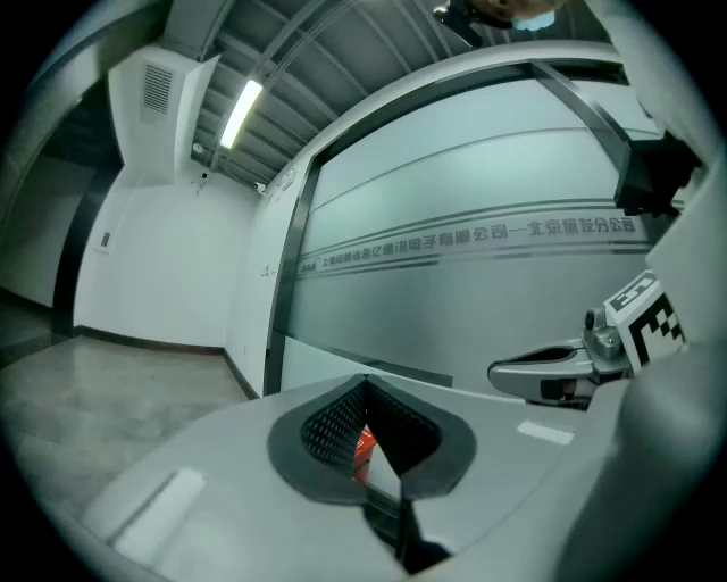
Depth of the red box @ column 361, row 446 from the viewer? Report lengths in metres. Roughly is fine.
About 0.42 metres from the camera.
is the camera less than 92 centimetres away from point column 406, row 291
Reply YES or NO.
YES
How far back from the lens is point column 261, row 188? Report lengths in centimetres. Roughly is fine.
209 centimetres or so.
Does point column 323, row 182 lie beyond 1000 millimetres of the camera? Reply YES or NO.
YES
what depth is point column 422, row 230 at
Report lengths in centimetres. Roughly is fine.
I'd say 70 centimetres.
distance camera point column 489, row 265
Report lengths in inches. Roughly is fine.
About 20 inches from the camera.
